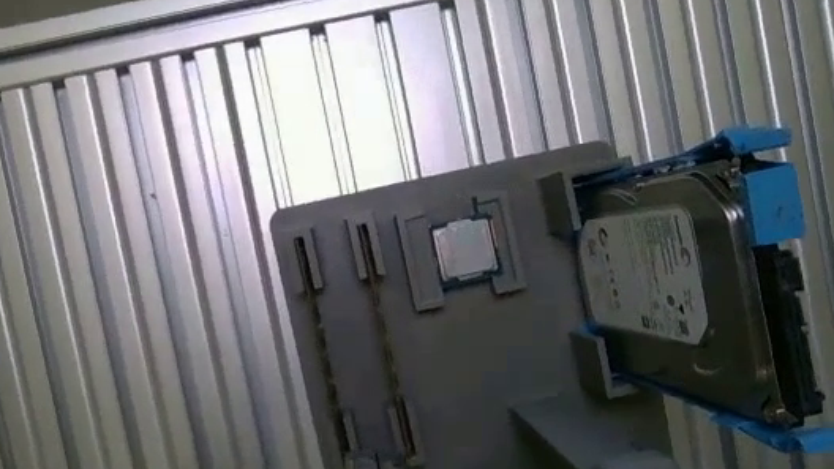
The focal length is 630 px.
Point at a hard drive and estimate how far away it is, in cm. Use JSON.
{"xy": [679, 288], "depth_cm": 26.3}
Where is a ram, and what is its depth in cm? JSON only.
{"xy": [326, 348], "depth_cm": 36.7}
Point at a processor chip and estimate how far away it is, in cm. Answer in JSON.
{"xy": [465, 251], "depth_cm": 35.5}
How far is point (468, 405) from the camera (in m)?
0.37
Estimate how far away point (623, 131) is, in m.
0.37
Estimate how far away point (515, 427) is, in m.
0.37
